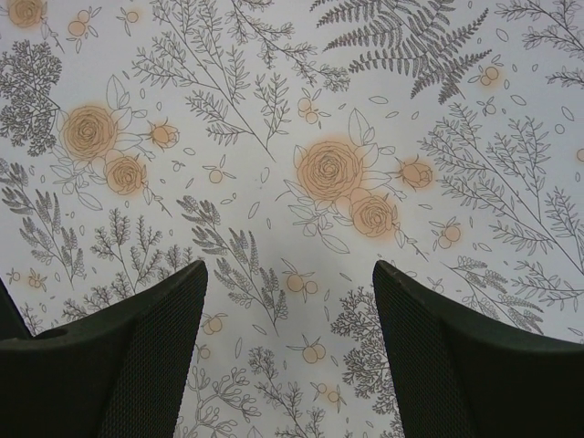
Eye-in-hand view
So how far away from us is point (539,325) in this picture? Answer: Maybe 22.3 centimeters.
How much distance separates the camera from point (347,210)? Answer: That's 23.6 centimeters.
How far does the camera sit from point (513,145)? Answer: Approximately 23.0 centimeters.
Give the depth of point (209,104) relative to the camera. Answer: The camera is 24.6 centimeters from point (209,104).
How far into the scene is point (203,37), counting from the camera? Answer: Approximately 24.9 centimeters.
Quick one: depth of point (297,152)? Answer: Approximately 24.0 centimeters.
How far is point (209,104) located from point (513,145)? Answer: Around 20.3 centimeters.
Judging from the image, how far is point (297,152) from point (347,210)? Answer: It's about 5.0 centimeters.
